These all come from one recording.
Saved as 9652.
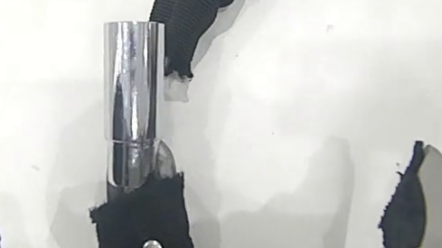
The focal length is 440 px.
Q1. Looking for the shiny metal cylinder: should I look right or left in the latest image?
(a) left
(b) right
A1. a

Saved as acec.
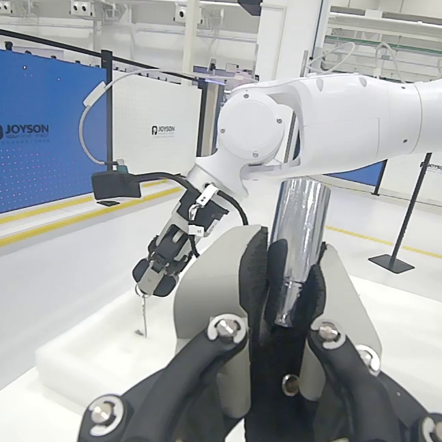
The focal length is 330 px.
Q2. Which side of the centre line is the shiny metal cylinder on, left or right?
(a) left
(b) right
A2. b

